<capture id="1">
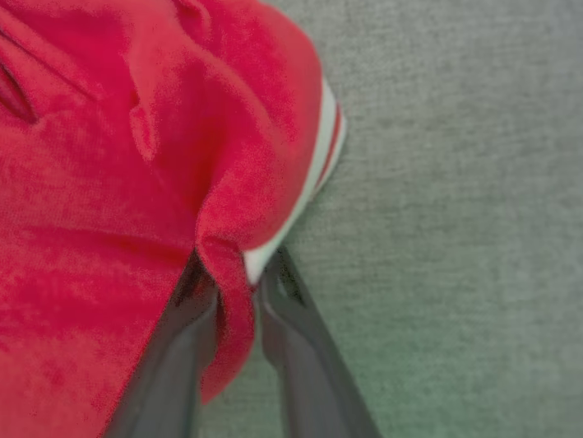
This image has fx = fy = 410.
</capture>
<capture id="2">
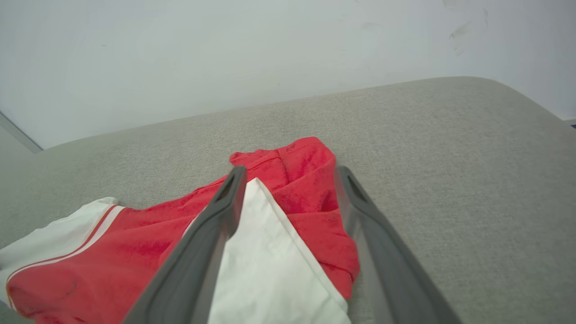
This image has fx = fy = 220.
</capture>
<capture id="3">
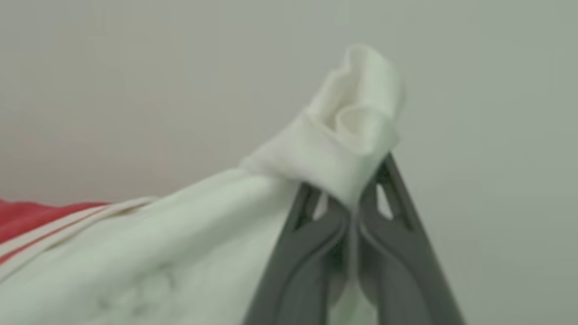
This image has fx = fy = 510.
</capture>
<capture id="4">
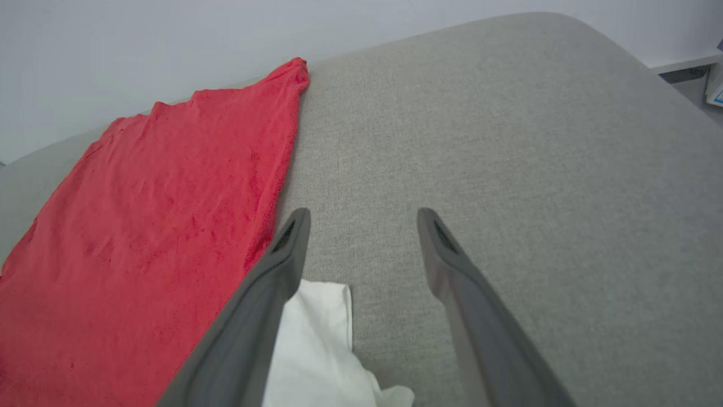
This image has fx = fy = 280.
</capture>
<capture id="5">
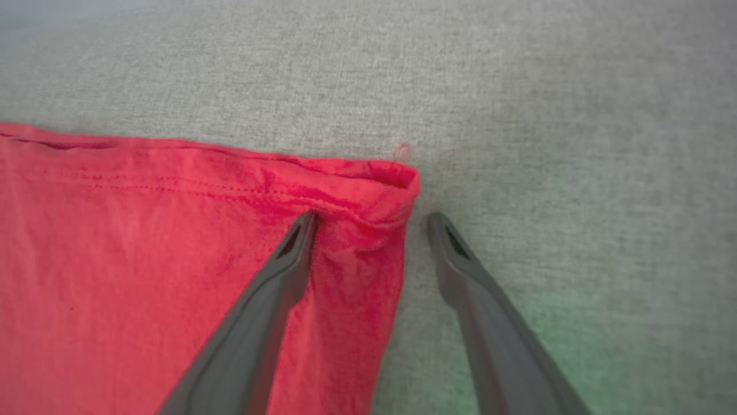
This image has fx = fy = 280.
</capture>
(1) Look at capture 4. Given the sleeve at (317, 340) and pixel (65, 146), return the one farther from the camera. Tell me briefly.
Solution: I'd go with pixel (65, 146).
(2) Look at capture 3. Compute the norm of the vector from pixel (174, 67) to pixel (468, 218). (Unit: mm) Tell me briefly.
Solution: Looks like 210mm.
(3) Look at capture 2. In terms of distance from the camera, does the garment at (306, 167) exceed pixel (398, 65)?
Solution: No
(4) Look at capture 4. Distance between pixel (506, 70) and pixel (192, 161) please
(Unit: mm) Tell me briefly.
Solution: Roughly 351mm in a straight line.
